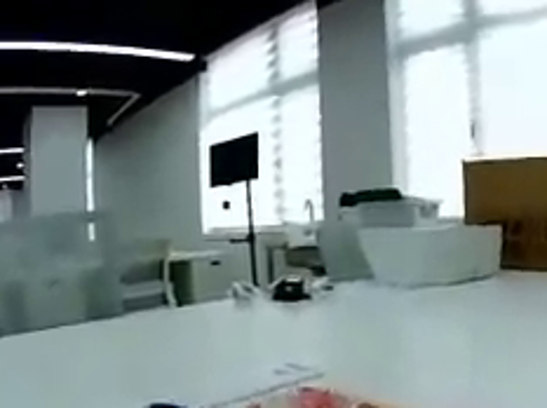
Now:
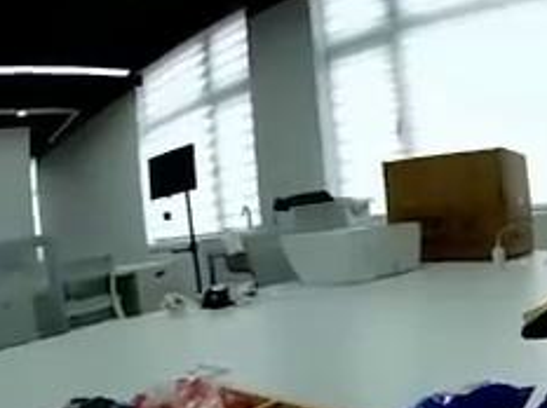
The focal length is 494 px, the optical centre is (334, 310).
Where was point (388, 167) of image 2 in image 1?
[468, 167]
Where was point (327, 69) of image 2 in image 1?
[399, 65]
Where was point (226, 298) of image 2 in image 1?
[300, 291]
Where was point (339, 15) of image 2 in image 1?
[413, 10]
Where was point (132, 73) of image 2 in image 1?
[197, 58]
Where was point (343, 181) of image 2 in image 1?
[411, 180]
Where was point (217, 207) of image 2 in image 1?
[278, 199]
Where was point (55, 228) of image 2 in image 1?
[109, 210]
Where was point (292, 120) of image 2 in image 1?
[361, 115]
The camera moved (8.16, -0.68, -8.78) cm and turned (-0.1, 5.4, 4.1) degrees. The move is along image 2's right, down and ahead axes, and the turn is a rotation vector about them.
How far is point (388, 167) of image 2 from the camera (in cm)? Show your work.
In image 1: (468, 167)
Lens distortion: too large to triangulate
Estimated depth ~ 185.0 cm
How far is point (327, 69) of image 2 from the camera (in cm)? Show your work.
In image 1: (399, 65)
Lens distortion: too large to triangulate
Estimated depth ~ 301.4 cm
